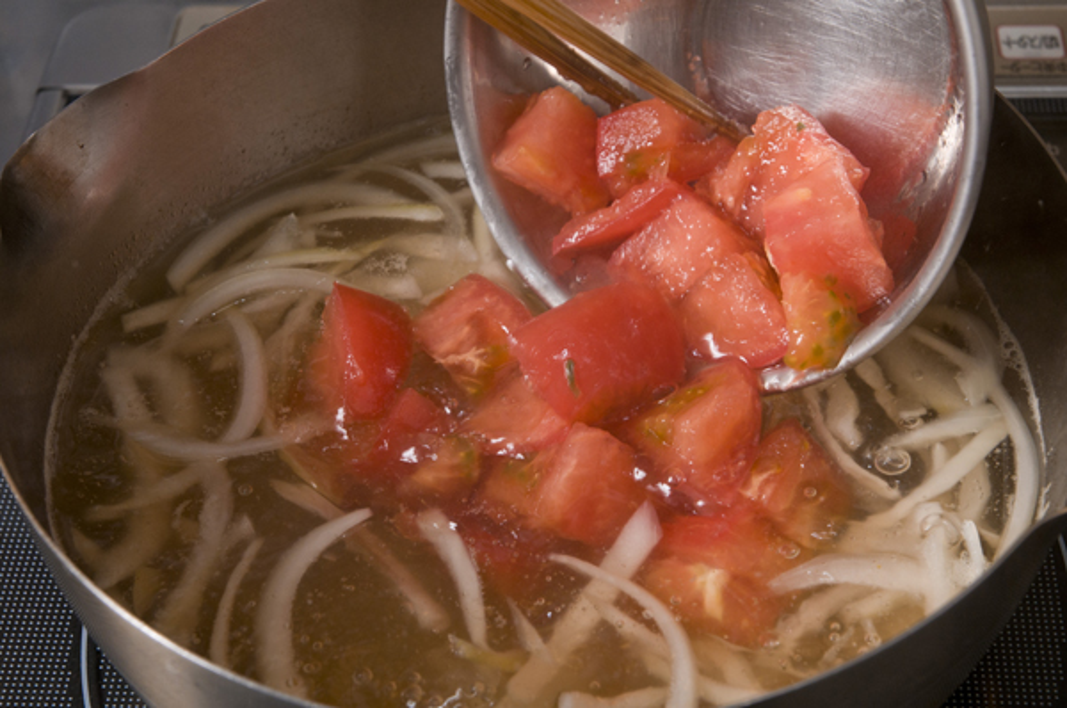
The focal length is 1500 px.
How much jaw opening does the chopped tomato chunk at column 601, row 351 require in meters?
Something like 0.033 meters.
I'd like to know the distance between the chopped tomato chunk at column 601, row 351 and the sliced onion at column 249, row 219. I need it in meters.
I get 0.111 meters.
Of the two, the sliced onion at column 249, row 219 and the chopped tomato chunk at column 601, row 351, which is closest to the camera?
It looks like the chopped tomato chunk is nearer.
